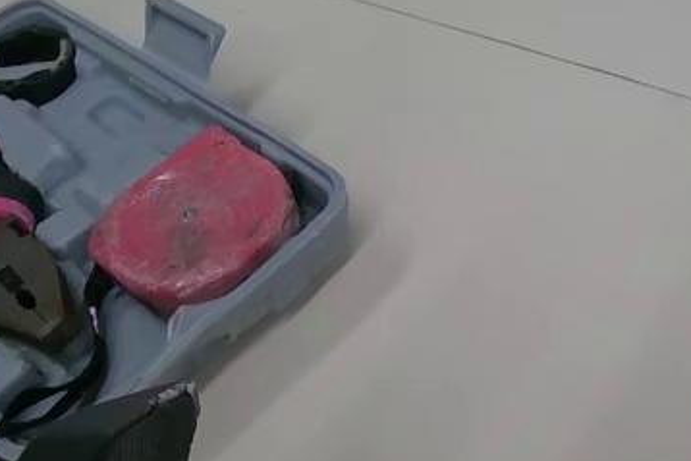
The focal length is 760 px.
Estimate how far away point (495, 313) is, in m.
0.20
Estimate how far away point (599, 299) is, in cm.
20.1
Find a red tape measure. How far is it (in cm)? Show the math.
Location: (190, 218)
Opposite edges: (125, 291), (266, 159)
Size in pixels = √((266 - 125)² + (291 - 159)²) = 193 px
Actual size ≈ 5.7 cm
Depth = focal length × actual size / size in pixels = 760 × 5.7 / 193 = 22.4 cm
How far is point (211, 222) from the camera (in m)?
0.22
